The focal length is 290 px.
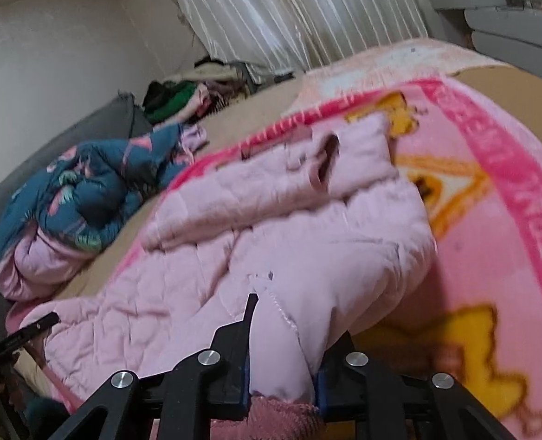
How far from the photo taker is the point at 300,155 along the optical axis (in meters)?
0.460

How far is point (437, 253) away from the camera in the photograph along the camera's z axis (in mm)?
260

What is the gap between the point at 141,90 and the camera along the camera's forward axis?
2488 millimetres

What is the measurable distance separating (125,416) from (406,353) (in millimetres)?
224

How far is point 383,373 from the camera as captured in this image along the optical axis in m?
0.066

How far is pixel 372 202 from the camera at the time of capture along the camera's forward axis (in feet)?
1.092

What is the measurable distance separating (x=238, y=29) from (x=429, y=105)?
260.4 cm

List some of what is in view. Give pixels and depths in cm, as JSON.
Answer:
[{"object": "cuff", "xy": [280, 420], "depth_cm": 6.6}]

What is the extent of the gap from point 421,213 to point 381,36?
2734 mm

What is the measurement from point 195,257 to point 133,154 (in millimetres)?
741

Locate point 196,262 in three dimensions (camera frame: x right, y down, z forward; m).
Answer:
(-0.119, 0.067, 0.438)

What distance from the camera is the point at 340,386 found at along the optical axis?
6.7 centimetres

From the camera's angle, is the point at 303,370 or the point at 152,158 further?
the point at 152,158

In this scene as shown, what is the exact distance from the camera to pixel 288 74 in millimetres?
2443

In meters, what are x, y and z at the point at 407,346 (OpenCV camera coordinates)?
(0.117, 0.108, 0.206)

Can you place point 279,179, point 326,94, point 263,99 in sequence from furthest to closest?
point 263,99 → point 326,94 → point 279,179

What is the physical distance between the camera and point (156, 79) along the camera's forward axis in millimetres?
2703

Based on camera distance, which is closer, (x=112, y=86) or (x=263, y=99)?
(x=263, y=99)
